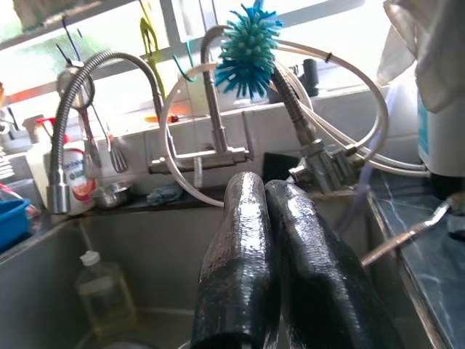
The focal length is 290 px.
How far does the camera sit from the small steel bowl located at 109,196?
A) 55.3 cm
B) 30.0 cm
A

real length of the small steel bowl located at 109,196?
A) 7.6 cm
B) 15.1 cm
A

